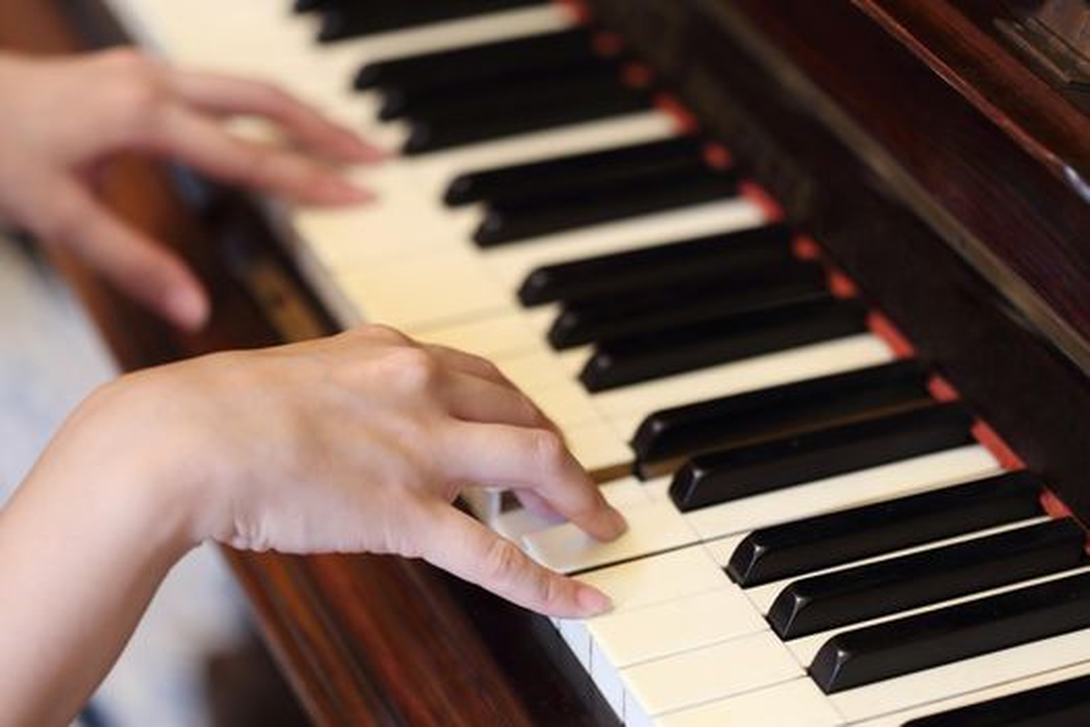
greater camera distance (the white key @ (488, 273), the black key @ (881, 526)):
The white key.
farther item, the surface at (17, 374) vs the surface at (106, 474):
The surface at (17, 374).
the surface at (922, 433) distance from lens:
80.4 cm.
depth to the surface at (850, 59):
84.2 cm.
